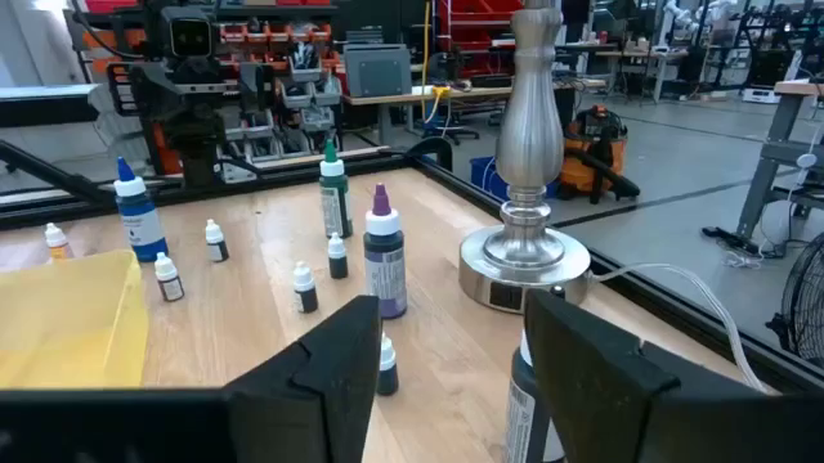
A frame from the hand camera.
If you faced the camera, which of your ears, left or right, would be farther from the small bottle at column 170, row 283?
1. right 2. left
2.
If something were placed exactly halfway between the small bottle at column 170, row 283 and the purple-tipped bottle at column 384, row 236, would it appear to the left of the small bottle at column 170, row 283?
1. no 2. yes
1.
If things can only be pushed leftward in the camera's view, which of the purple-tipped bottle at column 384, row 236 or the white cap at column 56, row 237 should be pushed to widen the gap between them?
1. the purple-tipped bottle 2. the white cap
2.
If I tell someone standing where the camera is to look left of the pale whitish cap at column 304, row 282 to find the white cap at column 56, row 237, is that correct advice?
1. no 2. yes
2.
